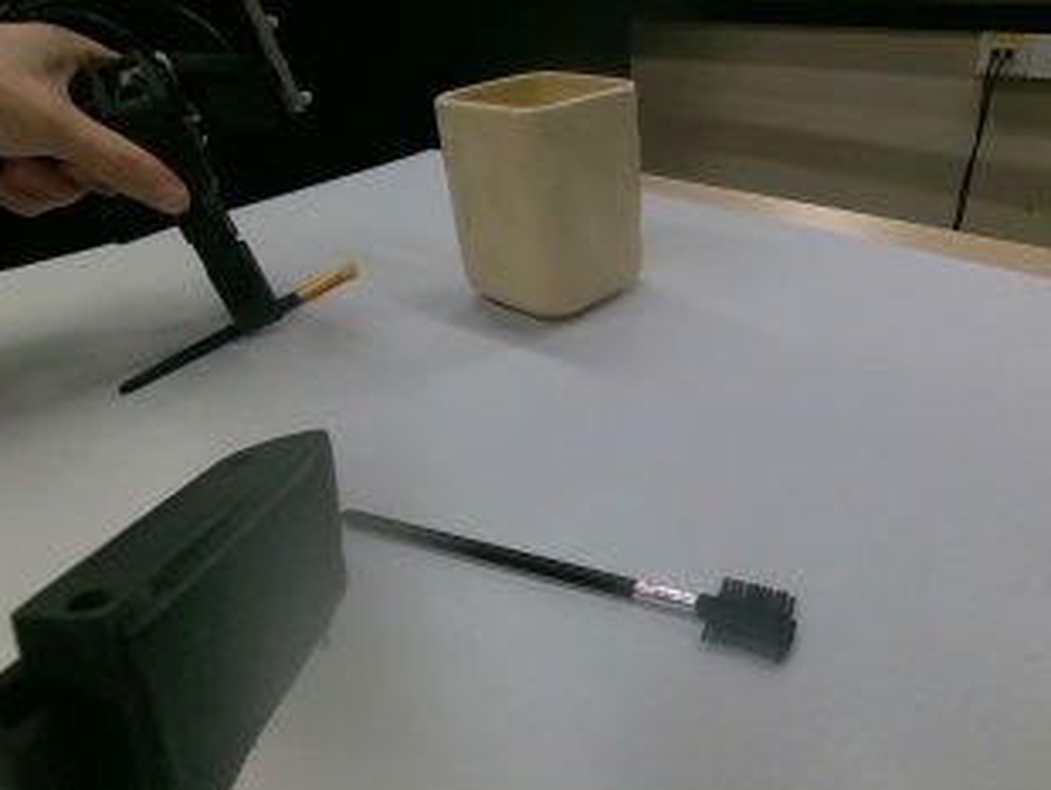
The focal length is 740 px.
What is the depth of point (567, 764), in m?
0.185
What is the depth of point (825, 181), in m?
1.547
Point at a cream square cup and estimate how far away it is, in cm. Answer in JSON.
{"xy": [537, 130], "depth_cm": 33.4}
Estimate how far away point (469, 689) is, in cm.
20.5
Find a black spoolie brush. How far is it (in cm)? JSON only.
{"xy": [747, 615], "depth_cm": 21.5}
